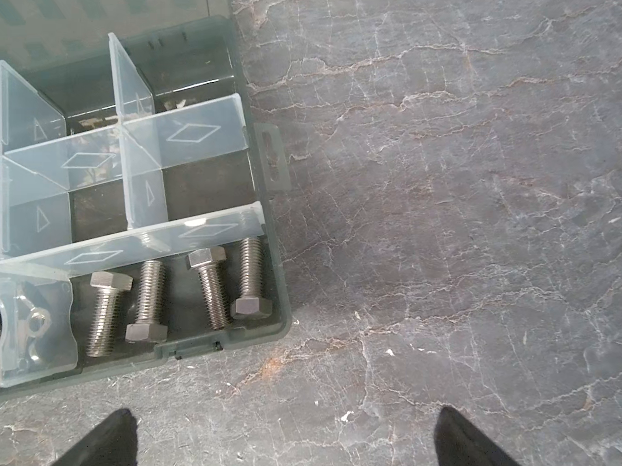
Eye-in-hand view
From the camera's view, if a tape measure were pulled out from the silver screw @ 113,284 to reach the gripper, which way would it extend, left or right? right
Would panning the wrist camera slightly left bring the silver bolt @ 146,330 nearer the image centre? yes
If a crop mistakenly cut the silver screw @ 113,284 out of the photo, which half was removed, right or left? left
